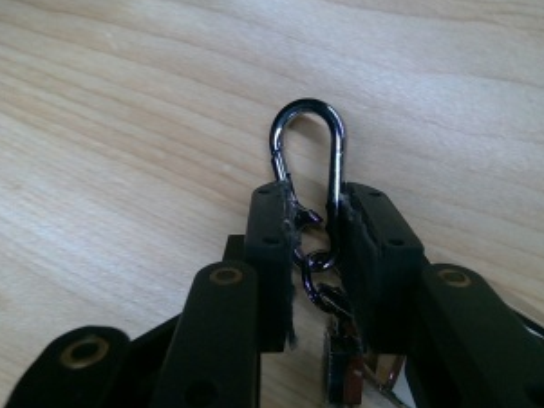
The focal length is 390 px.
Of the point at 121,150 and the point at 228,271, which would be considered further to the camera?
the point at 121,150

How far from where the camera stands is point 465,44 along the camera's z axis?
0.363ft

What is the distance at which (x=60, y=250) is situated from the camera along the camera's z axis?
0.372 ft

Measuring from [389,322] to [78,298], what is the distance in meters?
0.09

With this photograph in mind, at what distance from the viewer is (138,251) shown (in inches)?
4.45

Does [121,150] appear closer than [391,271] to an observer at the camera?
No

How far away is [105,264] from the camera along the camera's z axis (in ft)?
0.37

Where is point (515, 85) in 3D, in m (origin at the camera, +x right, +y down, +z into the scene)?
(0.070, -0.034, 0.110)

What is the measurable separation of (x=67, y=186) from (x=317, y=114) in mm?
74

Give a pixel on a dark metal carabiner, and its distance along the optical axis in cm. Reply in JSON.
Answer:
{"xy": [309, 156], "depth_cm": 11.1}

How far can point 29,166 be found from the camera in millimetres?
114

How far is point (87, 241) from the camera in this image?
0.11m

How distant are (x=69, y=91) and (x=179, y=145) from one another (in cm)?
3.5

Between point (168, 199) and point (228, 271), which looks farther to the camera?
point (168, 199)

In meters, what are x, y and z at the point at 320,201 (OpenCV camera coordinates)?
(0.012, -0.001, 0.098)

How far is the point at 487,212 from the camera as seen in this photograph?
0.363 ft

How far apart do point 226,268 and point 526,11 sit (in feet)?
0.37

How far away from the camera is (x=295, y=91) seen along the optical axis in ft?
0.37
